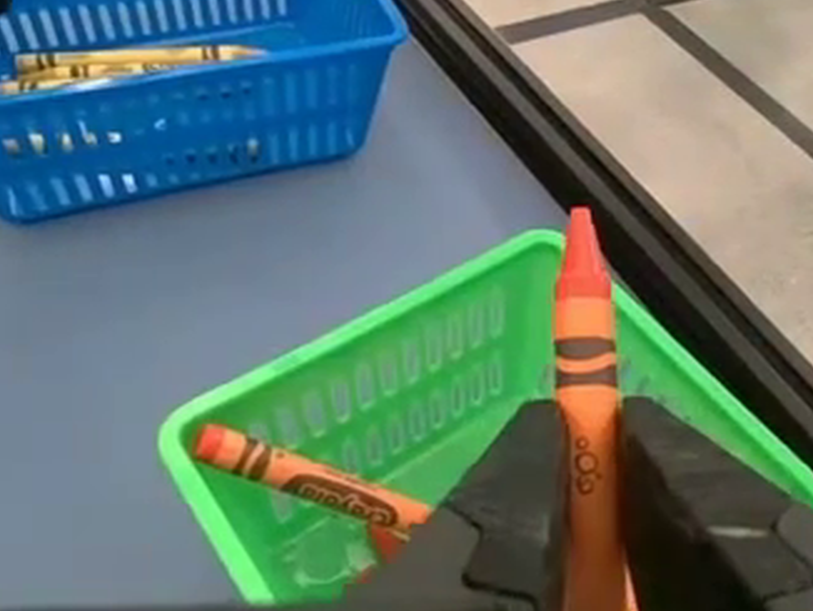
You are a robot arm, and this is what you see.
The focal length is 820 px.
Which horizontal direction does the green basket at (437, 402) take toward the orange crayon at (579, 352) in this image, right or left?
right
The green basket at (437, 402) stays put; to reach it, must the orange crayon at (579, 352) move farther from the camera or closer to it?
farther
In which vertical direction, as seen in the image, should the gripper move to get farther from the orange crayon at (579, 352)?
down
